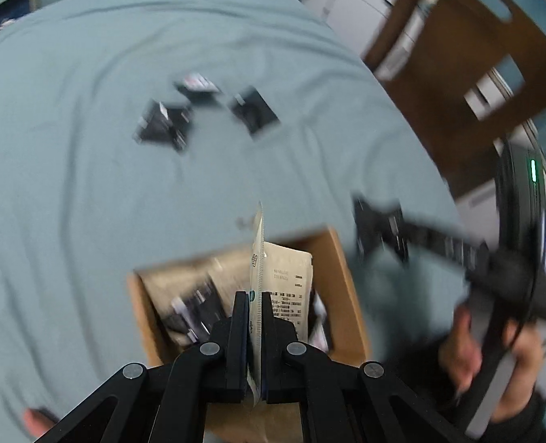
[INFO] closer: the point at (51, 253) or the point at (54, 140): The point at (51, 253)
[INFO] the blue-grey cloth seen at (54, 201) depth: 0.198 meters
[INFO] the pale printed packet observed depth: 0.141 meters
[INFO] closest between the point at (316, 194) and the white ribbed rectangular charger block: Not found
[INFO] depth of the open cardboard box seen at (341, 266): 0.209 meters
